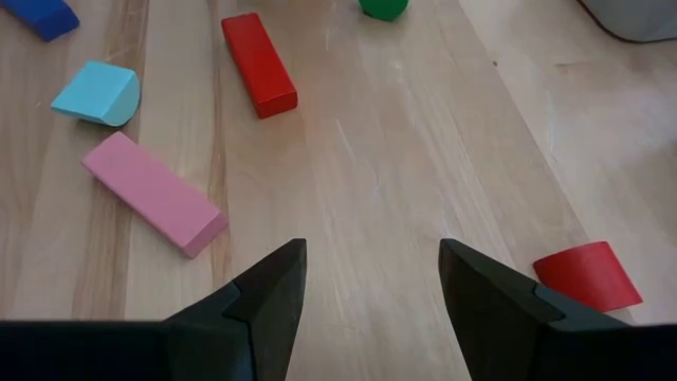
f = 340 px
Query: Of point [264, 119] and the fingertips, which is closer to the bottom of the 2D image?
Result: The fingertips.
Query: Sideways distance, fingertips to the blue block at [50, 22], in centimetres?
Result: 19.3 centimetres to the left.
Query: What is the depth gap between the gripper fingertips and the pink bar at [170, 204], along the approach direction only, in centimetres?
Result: 5.0 centimetres.
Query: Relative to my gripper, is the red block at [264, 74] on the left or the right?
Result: Left.
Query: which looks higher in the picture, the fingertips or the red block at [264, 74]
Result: The red block at [264, 74].
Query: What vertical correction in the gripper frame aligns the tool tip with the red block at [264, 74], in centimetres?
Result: 5.0 centimetres up.
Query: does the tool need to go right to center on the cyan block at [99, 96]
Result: No.
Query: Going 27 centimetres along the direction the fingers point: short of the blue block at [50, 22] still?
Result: No.
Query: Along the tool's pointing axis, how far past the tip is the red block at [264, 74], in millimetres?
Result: 115 millimetres.
